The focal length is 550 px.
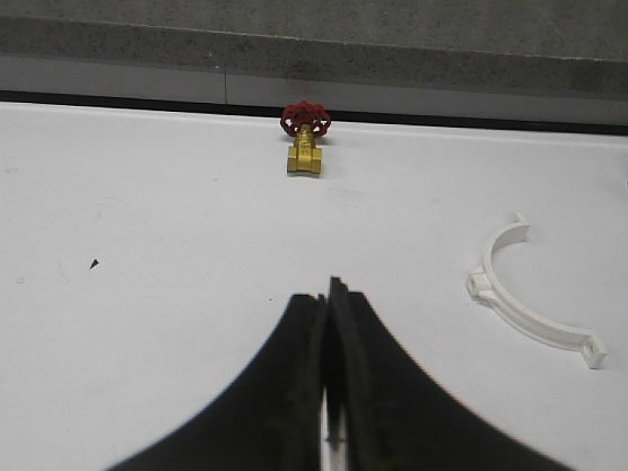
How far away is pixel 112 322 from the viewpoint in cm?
40.3

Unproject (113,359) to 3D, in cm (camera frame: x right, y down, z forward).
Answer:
(-13.4, 8.3, 38.2)

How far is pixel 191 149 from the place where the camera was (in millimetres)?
560

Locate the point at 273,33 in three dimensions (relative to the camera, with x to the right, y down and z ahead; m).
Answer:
(-0.041, -0.207, 0.558)

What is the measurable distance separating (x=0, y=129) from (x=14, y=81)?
6.3 cm

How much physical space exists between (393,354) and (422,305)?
351 millimetres

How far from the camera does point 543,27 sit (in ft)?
1.848

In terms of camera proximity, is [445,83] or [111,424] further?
[445,83]

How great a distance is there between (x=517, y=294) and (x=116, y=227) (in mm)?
337

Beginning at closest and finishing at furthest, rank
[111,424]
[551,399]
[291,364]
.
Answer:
[291,364], [111,424], [551,399]

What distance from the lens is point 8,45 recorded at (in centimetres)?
55.3

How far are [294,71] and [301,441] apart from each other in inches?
21.67

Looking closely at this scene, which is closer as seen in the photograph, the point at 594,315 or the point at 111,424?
the point at 111,424

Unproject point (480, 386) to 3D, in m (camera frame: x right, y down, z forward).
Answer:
(0.115, 0.104, 0.388)

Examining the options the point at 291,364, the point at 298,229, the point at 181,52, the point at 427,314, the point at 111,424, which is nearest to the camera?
the point at 291,364

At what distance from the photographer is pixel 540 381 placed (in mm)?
395

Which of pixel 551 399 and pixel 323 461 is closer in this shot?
pixel 323 461

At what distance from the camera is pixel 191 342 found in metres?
0.396

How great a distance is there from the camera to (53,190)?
19.68 inches

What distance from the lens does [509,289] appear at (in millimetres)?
455

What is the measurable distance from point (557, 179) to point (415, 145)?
15.1 centimetres

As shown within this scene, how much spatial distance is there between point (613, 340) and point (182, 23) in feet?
1.584

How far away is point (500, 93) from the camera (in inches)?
23.79
